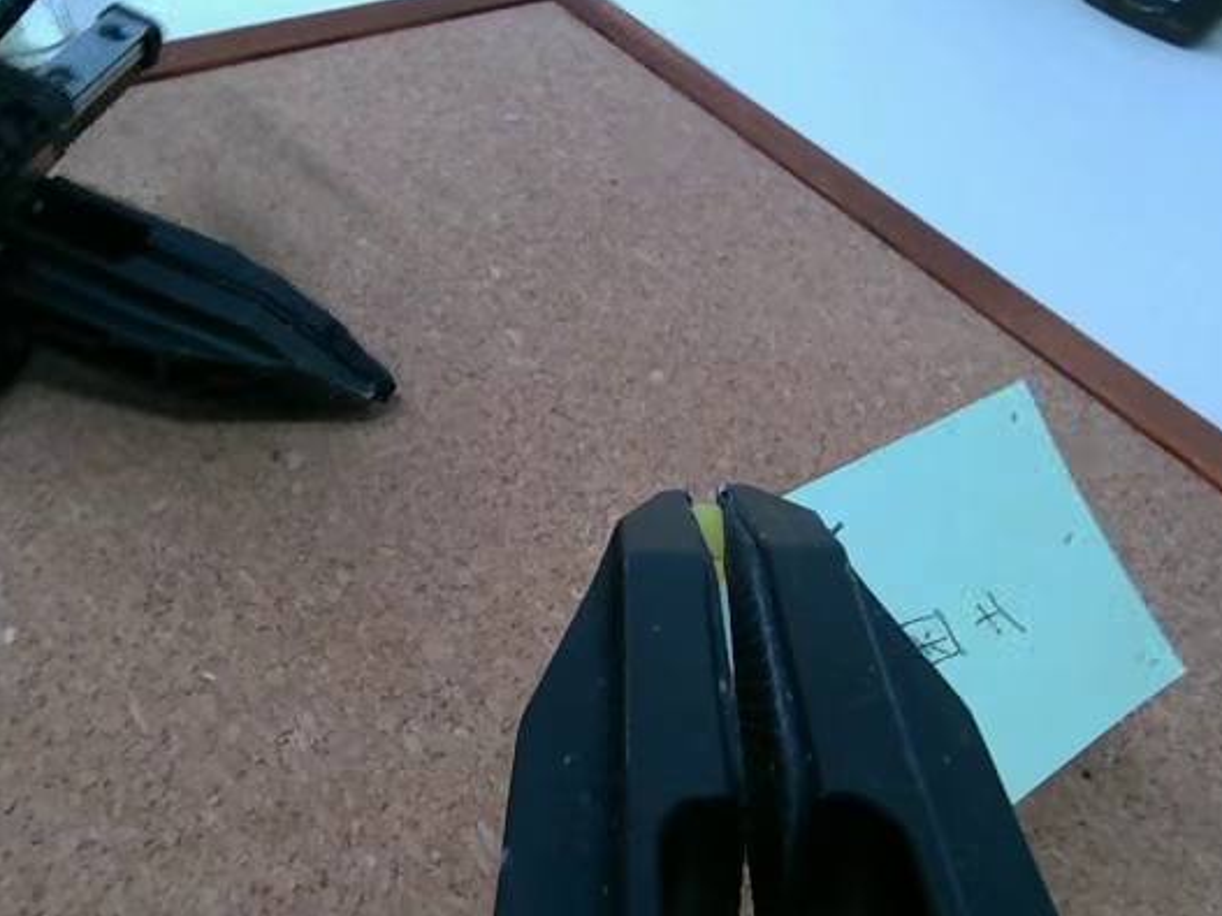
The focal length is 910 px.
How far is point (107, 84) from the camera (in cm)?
19.8
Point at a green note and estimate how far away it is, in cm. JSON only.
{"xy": [995, 587], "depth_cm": 12.8}
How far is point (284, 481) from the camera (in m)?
0.189
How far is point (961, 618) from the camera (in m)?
0.124
